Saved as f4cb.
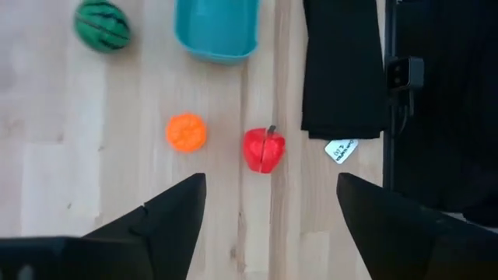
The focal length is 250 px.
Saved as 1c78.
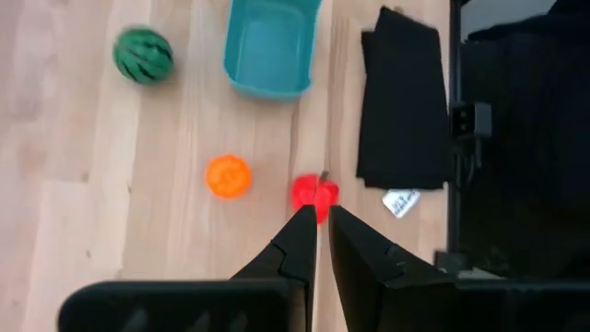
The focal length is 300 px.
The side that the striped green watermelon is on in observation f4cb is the left.
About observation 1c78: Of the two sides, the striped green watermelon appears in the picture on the left.
